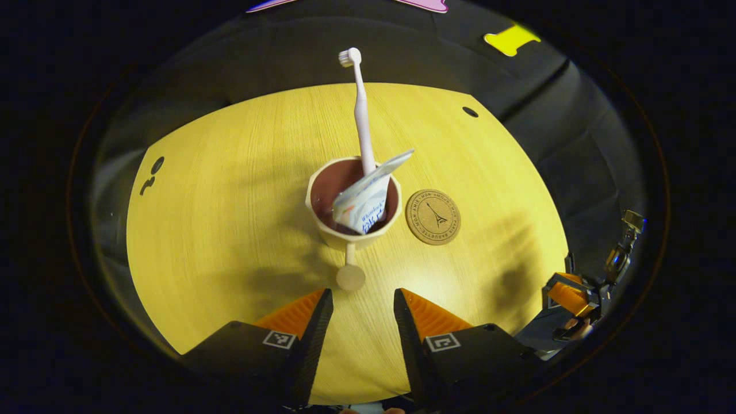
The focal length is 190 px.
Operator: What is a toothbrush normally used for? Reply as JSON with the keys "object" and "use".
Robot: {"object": "toothbrush", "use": "cleaning teeth"}
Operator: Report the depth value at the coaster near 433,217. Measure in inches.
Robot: 10.3 inches
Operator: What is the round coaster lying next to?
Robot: The cup
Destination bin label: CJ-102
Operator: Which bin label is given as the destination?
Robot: The destination bin label is CJ-102.
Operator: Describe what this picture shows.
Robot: A two-jawed gripper faces a cup holding a toothbrush and a tube, with a round coaster beside it on a yellow wooden table.
